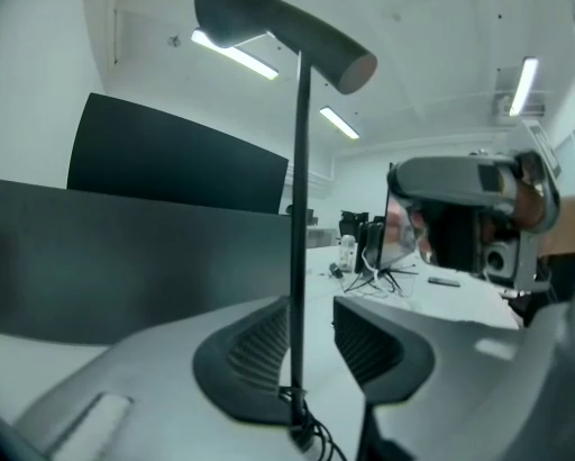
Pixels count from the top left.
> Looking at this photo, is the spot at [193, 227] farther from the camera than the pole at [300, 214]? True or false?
True.
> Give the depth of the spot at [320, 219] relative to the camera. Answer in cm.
~479.3 cm.
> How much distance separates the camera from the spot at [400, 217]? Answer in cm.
~58.6 cm.
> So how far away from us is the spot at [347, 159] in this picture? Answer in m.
~4.254 m.
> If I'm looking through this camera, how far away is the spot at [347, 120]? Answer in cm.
~340.0 cm.
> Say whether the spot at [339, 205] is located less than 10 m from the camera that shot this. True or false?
True.
